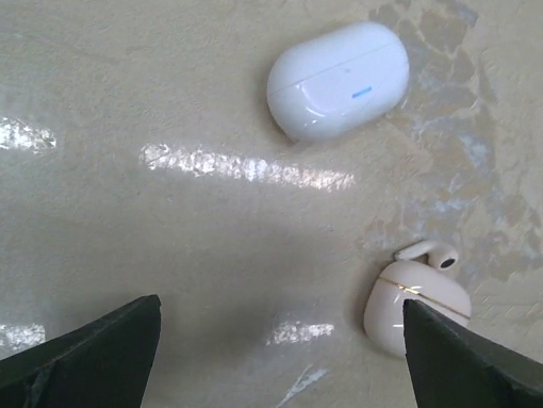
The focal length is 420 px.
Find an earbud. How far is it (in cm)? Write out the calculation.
Position in the image: (443, 256)
Edge pixels: (404, 248), (457, 260)
Size in the image = sqrt((457 - 404)^2 + (260 - 248)^2) = 54 px
True size ≈ 2.6 cm
Distance = focal length * true size / size in the image = 420 * 2.6 / 54 = 20.2 cm
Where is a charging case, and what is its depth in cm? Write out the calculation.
Position in the image: (342, 78)
Edge pixels: (321, 37), (355, 126)
Size in the image = sqrt((355 - 321)^2 + (126 - 37)^2) = 95 px
True size ≈ 3.8 cm
Distance = focal length * true size / size in the image = 420 * 3.8 / 95 = 16.8 cm
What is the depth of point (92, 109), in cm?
15.3
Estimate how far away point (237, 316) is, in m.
0.179
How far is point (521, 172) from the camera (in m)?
0.238
